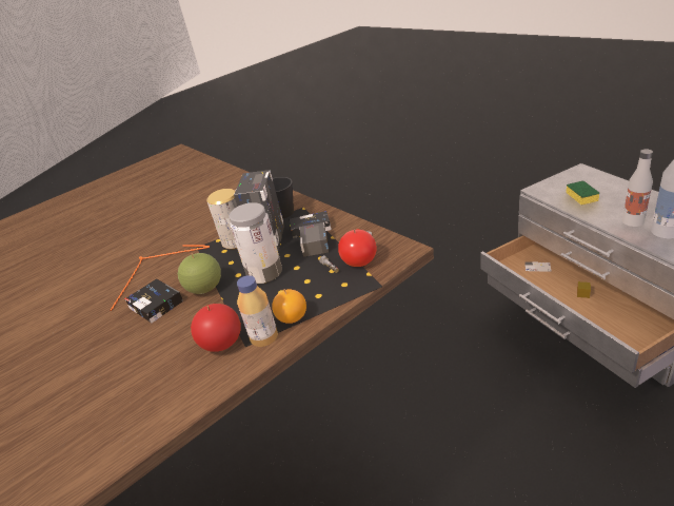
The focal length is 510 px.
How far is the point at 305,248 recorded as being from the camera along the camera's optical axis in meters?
1.060

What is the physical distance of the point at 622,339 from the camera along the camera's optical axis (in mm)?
1519

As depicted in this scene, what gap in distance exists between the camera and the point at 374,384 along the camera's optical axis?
1.761m

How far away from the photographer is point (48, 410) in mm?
827

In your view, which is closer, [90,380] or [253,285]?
[253,285]

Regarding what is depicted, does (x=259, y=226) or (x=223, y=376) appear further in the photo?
(x=259, y=226)

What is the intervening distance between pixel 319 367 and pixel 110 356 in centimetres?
103.9

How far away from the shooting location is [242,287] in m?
0.809

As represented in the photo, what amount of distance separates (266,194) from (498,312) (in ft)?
4.014

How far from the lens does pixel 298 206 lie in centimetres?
126.3

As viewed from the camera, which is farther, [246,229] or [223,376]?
[246,229]

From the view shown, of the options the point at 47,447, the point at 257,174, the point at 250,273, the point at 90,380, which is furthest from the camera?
the point at 257,174

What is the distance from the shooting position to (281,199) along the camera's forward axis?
46.66 inches

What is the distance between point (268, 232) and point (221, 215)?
6.76 inches

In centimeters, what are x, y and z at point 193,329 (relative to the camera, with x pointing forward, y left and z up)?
(84.5, 23.7, -12.6)

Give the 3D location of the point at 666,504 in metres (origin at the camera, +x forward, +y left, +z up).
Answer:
(1.294, -0.832, -0.635)

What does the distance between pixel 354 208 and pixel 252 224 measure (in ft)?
6.141

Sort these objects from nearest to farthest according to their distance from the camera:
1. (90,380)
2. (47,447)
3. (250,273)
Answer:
(47,447) < (90,380) < (250,273)

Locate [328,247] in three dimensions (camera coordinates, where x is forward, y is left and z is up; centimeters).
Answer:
(107.0, 1.9, 1.2)

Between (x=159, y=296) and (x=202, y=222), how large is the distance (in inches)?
12.54

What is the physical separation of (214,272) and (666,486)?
50.27 inches

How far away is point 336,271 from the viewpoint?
1.001 m

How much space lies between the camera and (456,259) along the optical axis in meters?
2.263
